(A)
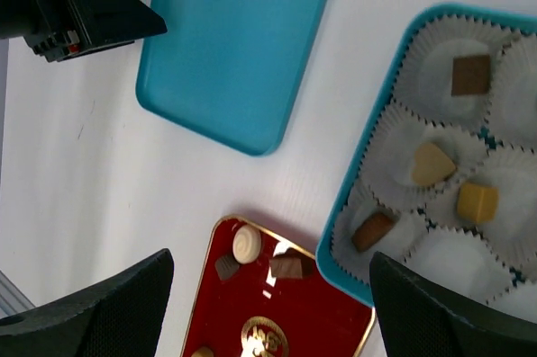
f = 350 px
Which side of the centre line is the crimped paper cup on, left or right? right
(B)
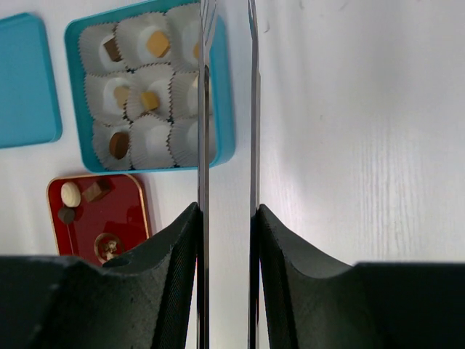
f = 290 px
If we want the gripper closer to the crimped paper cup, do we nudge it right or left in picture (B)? left
